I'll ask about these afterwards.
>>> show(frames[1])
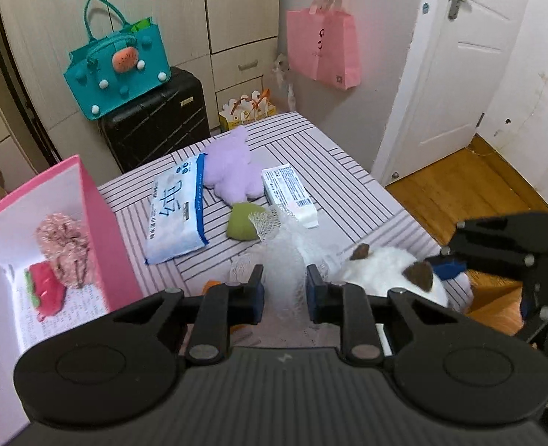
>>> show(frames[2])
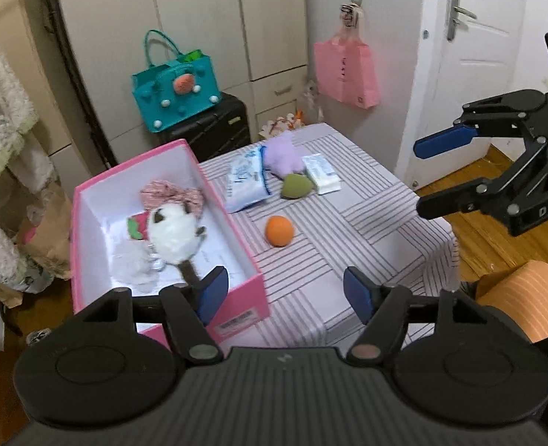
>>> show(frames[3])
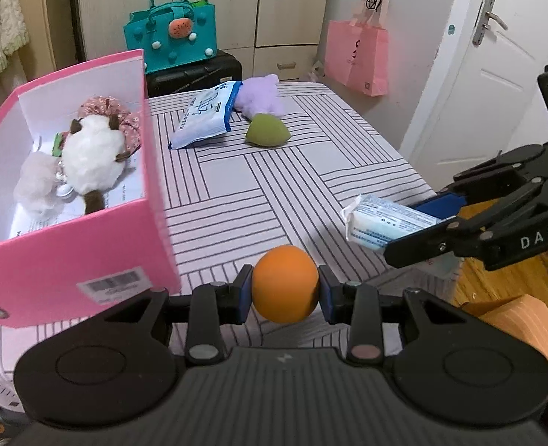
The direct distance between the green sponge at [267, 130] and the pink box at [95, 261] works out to 24.0 centimetres.
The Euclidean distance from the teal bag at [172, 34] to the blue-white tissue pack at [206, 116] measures 58.3 centimetres.
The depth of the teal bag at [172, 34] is 63.9 centimetres.
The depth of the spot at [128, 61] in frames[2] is 78.3 centimetres.
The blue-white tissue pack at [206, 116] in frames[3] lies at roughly 30.6 centimetres from the camera.
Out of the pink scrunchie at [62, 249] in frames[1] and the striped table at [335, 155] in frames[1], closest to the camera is the pink scrunchie.
